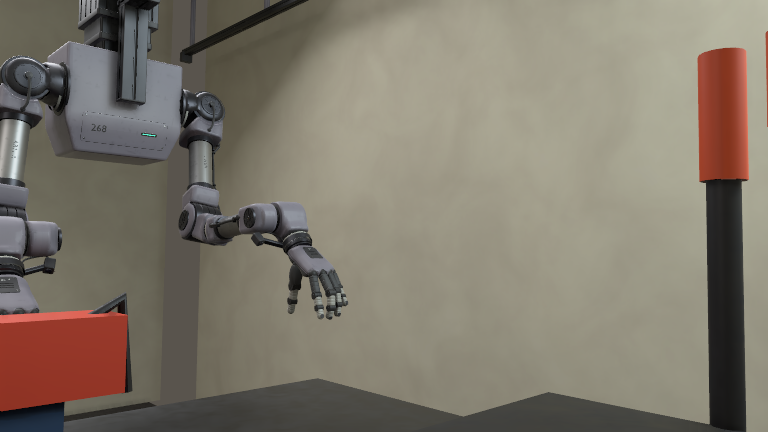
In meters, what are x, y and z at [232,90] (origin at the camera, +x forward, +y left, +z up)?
(3.911, 0.975, 0.808)

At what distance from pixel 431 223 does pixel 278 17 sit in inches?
68.11

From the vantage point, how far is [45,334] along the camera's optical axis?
801 millimetres

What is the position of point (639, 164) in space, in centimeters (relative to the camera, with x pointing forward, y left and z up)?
(198.5, -83.4, 16.8)

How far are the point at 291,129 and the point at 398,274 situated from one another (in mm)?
1159

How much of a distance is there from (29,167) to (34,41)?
862mm

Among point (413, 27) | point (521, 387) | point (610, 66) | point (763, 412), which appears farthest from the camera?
point (413, 27)

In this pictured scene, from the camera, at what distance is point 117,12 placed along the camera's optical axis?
151.7 centimetres

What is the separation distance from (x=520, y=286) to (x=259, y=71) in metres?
2.21

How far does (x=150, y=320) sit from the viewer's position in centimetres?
463.0

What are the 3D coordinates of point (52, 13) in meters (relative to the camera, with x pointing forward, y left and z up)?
(4.218, 2.301, 1.406)

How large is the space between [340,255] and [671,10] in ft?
5.93

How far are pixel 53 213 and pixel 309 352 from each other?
7.378 feet

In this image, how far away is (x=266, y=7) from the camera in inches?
128.85

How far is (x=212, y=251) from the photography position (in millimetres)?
4001

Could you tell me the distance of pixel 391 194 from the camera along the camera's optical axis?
2.81 meters

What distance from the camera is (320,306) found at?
3.982 feet

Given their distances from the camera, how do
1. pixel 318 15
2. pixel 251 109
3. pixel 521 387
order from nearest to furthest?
pixel 521 387, pixel 318 15, pixel 251 109

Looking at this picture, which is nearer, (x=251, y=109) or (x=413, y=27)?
(x=413, y=27)

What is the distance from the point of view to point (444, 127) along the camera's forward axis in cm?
259.8

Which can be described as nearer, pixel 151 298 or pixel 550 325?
pixel 550 325

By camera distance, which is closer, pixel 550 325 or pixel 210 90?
pixel 550 325

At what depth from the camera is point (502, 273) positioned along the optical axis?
2.35m
